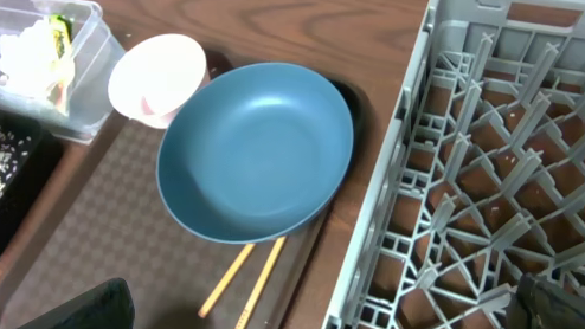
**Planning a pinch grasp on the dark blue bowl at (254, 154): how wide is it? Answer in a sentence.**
In reality, the dark blue bowl at (254, 154) is 8.0 inches wide.

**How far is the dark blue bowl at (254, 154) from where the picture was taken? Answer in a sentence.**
Relative to the camera, the dark blue bowl at (254, 154) sits at a depth of 16.8 inches.

